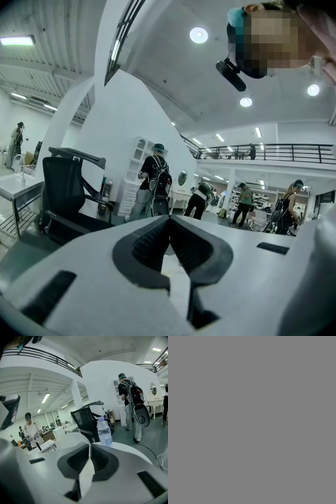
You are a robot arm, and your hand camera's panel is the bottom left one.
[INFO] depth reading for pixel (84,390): 3.64 m
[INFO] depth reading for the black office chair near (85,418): 1.03 m
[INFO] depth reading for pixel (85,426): 0.94 m
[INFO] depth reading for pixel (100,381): 1.93 m
